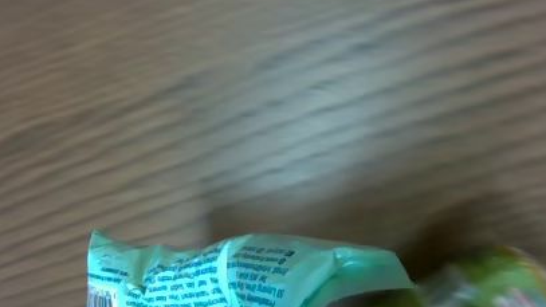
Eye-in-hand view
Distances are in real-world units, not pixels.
Operator: distance the spot at [466, 192] and the spot at [179, 243]
Tell me briefly.
Robot: approx 5.6 inches
Operator: So is the spot at [466, 192] further from the camera than 3.1 inches, would you say? Yes or no?
Robot: yes
Operator: Give me the depth of the spot at [317, 185]. Tell me briefly.
Robot: Somewhere near 8.2 inches.
Operator: Report the depth value at the spot at [18, 264]. Answer in a sentence.
Robot: It's roughly 9.6 inches from the lens.
Operator: is the spot at [235, 46] closer than 3.5 inches to the camera
Yes or no?
Robot: no
Operator: What's the camera's distance to the spot at [201, 239]? Tell me briefly.
Robot: Approximately 8.7 inches.
